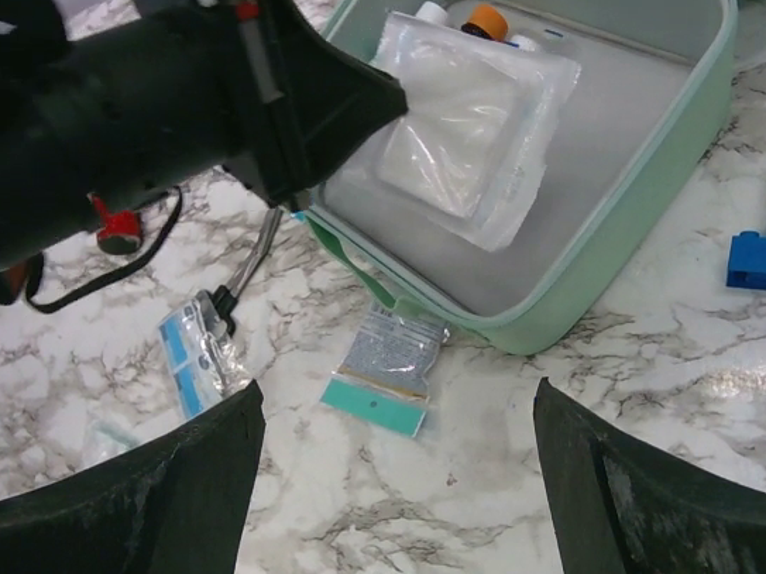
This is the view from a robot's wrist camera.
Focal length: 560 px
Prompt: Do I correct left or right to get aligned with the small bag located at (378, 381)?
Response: Left

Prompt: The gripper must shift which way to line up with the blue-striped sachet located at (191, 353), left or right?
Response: Left

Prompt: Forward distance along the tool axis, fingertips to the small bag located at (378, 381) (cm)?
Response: 14.0 cm

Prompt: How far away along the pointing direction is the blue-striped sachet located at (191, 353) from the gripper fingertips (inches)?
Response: 8.4 in

